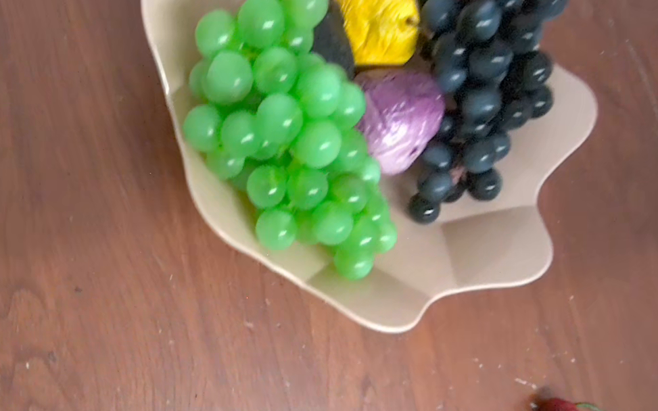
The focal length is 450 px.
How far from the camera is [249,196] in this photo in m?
0.229

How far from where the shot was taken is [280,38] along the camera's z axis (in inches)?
7.72

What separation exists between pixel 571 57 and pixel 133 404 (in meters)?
0.404

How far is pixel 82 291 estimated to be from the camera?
0.219 metres

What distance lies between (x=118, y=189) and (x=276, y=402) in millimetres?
146

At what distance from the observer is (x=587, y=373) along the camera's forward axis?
14.44 inches

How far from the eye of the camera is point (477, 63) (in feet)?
0.844

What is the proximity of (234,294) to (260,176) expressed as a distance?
83 millimetres

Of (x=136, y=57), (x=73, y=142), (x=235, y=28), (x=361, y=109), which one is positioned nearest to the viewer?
(x=235, y=28)

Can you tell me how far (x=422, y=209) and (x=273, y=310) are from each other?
10.1 cm

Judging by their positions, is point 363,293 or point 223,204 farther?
point 363,293

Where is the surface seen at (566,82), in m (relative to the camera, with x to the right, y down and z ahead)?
(0.135, -0.067, 0.316)

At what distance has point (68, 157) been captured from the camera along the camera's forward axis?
22.8 cm

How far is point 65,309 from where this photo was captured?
0.213 meters

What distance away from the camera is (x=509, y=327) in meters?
0.343

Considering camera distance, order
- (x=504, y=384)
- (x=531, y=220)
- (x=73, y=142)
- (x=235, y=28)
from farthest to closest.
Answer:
(x=504, y=384) > (x=531, y=220) > (x=73, y=142) > (x=235, y=28)

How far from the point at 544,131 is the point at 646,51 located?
21.5 cm

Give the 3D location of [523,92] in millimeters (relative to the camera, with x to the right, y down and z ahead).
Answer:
(98, -54, 275)

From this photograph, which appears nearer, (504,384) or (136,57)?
(136,57)

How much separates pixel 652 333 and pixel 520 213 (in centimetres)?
19.8

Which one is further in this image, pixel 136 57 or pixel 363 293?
pixel 136 57

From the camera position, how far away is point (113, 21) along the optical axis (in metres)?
0.253

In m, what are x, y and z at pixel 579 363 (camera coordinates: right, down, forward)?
(0.172, 0.108, 0.365)
